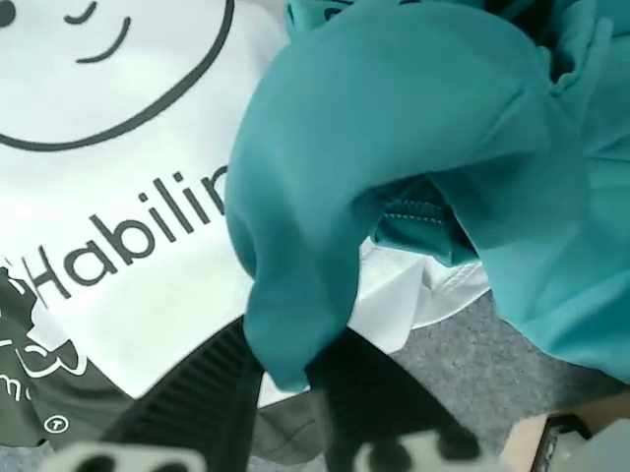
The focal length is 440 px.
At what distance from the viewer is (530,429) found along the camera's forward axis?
0.764ft

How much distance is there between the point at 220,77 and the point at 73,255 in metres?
0.070

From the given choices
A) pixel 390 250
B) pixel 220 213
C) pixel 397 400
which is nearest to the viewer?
pixel 397 400

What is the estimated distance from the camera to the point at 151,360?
0.460 ft

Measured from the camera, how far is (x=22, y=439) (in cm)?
26.7

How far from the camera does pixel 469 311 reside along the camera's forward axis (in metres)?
0.224

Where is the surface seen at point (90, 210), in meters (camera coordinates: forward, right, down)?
(0.132, -0.066, -0.008)

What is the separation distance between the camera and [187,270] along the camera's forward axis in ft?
0.454

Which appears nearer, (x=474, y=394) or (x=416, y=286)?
(x=416, y=286)

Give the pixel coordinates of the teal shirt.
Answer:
(395, 117)

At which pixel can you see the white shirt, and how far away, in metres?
[119, 147], 0.129 metres

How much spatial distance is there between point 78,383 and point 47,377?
0.018m

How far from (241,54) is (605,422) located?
246 millimetres

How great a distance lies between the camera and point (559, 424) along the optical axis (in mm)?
231

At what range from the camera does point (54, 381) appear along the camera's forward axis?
0.219m

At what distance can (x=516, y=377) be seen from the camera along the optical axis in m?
0.227

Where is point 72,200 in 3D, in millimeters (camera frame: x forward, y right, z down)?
(132, -71, -11)

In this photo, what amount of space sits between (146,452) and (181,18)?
11.8cm
